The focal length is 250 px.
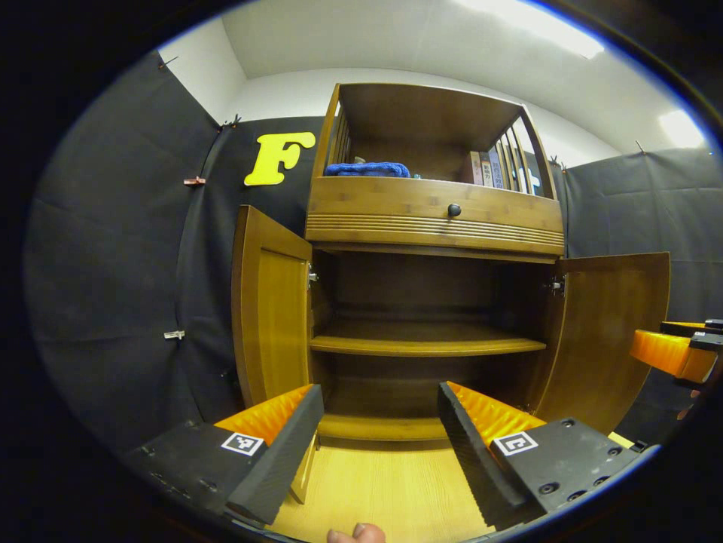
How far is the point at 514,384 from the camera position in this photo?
51.3cm

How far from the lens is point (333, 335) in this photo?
537 millimetres

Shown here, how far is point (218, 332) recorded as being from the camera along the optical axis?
34.64 inches

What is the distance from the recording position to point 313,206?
0.461 m

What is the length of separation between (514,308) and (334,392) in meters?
0.646

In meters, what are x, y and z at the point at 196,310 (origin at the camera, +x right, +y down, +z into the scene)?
(-0.708, 0.183, 0.845)

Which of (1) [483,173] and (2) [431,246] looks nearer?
(2) [431,246]

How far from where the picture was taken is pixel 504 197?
425 millimetres

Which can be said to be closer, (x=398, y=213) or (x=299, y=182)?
(x=398, y=213)

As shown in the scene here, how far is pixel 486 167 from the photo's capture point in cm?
65.4

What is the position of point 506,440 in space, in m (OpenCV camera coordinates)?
(0.052, 0.071, 0.056)

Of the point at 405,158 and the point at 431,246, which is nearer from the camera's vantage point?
the point at 431,246

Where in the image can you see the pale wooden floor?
(388, 490)

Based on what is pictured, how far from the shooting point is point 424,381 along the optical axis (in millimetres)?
772

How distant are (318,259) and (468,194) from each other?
35.8cm

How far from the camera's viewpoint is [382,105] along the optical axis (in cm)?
60.9

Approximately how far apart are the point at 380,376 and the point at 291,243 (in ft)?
2.197

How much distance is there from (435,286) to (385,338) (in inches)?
13.49
